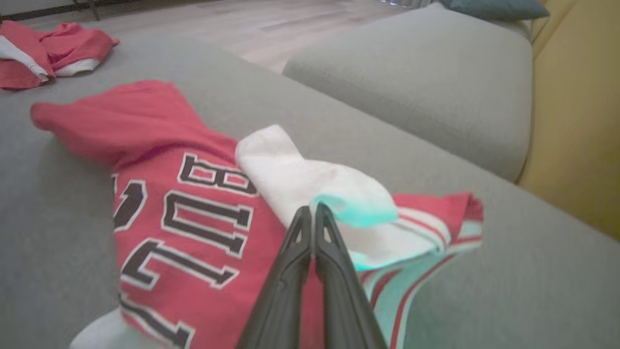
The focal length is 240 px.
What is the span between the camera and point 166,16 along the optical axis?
5.445 ft

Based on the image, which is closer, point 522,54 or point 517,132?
point 517,132

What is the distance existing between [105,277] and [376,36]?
28.83 inches

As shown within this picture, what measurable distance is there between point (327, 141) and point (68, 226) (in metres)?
0.244

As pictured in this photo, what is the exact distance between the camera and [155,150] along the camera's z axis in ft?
0.593

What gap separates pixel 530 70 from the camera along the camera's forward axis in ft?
2.327

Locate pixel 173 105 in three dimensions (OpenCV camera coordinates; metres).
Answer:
(-0.138, -0.089, 0.238)

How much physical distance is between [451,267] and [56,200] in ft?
1.070

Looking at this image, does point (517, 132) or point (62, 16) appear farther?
point (62, 16)

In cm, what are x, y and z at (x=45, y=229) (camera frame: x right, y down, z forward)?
(-20.4, 2.7, 17.4)

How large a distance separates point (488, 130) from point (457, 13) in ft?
3.466

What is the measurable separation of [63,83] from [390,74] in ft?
1.791

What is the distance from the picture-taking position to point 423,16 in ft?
3.018

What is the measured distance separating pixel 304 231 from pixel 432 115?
0.455 meters

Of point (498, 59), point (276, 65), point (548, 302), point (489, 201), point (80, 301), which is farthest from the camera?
point (276, 65)

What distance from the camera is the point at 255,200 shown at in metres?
0.158

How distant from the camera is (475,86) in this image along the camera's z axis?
1.642ft

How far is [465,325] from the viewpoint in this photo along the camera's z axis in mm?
157

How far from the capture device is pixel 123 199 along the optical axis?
15.5 centimetres

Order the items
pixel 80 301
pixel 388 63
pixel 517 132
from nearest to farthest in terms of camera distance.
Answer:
pixel 80 301, pixel 517 132, pixel 388 63

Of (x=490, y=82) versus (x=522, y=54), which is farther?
(x=522, y=54)

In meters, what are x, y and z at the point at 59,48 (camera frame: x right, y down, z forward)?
(-0.380, -0.221, 0.336)

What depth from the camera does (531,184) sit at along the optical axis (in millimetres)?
405
